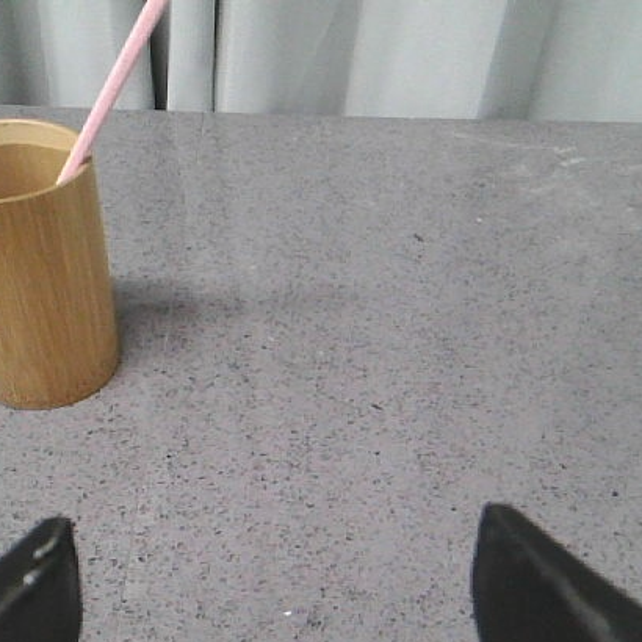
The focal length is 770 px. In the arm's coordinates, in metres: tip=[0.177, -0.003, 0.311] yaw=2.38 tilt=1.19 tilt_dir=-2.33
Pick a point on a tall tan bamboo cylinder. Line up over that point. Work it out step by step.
Tall tan bamboo cylinder: at (21, 266)
Spot straight below the gripper: below the image
Gap right in the image ≈ -0.120 m
Gap up in the image ≈ 0.221 m
Image right, in the arm's axes = (cos(yaw), sin(yaw)) = (cos(2.38), sin(2.38)) = (-0.724, 0.690)
Image up, in the arm's axes = (-sin(yaw), cos(yaw)) = (-0.690, -0.724)
Move = gap right × image right + gap up × image up = -0.120 × (-0.724, 0.690) + 0.221 × (-0.690, -0.724) = (-0.066, -0.243) m
Goal = tip + move = (0.177, -0.003) + (-0.066, -0.243) = (0.111, -0.246) m
Distance to move = √((-0.066)² + (-0.243)²) = 0.252 m
Lined up before moving (within 0.02 m)? 0.252 ≥ 0.02, so no
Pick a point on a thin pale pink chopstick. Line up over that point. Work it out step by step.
Thin pale pink chopstick: at (110, 93)
Spot straight below the gripper: below the image
Gap right in the image ≈ -0.073 m
Gap up in the image ≈ 0.259 m
Image right, in the arm's axes = (cos(yaw), sin(yaw)) = (cos(2.38), sin(2.38)) = (-0.724, 0.690)
Image up, in the arm's axes = (-sin(yaw), cos(yaw)) = (-0.690, -0.724)
Move = gap right × image right + gap up × image up = -0.073 × (-0.724, 0.690) + 0.259 × (-0.690, -0.724) = (-0.126, -0.238) m
Goal = tip + move = (0.177, -0.003) + (-0.126, -0.238) = (0.051, -0.241) m
Distance to move = √((-0.126)² + (-0.238)²) = 0.269 m
Lined up before moving (within 0.02 m)? 0.269 ≥ 0.02, so no
